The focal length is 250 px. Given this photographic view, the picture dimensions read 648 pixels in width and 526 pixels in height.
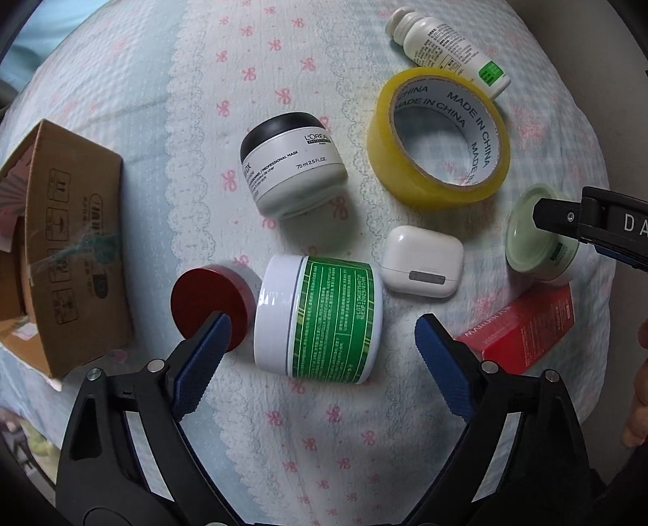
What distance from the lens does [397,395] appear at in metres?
0.157

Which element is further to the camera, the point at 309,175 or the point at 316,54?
the point at 316,54

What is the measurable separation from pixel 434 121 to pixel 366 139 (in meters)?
0.059

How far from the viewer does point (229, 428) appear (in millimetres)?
157

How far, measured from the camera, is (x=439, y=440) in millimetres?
152

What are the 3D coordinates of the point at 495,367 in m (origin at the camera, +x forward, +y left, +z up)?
(0.063, -0.059, -0.042)

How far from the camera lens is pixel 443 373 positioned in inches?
3.07

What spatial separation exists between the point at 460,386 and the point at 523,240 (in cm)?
13.6

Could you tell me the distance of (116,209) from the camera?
6.20 inches

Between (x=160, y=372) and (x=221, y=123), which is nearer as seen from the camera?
(x=160, y=372)

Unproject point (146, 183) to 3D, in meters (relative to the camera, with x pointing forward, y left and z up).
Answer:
(0.163, 0.147, 0.053)

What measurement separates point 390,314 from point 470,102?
0.162 metres

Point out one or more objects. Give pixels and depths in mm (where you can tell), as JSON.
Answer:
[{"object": "yellow tape roll", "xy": [439, 138], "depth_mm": 161}, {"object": "green label", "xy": [319, 319], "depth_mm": 103}, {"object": "pale blue quilt", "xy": [307, 49], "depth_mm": 160}, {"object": "red round lid", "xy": [210, 304], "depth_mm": 127}, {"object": "open cardboard box", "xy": [69, 247]}, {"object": "white earbud case", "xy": [422, 268], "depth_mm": 147}]

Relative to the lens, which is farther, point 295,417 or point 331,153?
point 295,417

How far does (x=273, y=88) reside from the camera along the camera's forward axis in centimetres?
16.1

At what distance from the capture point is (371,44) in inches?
6.32

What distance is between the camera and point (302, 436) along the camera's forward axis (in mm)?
156

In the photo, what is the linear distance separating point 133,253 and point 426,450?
306mm
